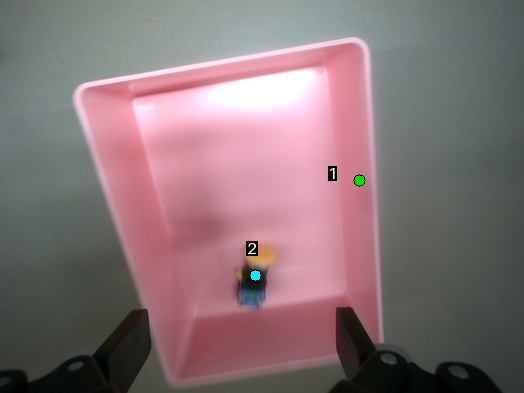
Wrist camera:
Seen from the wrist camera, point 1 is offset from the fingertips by 11 cm to the right.
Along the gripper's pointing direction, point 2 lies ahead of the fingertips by 23 cm.
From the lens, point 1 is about 32 cm away.
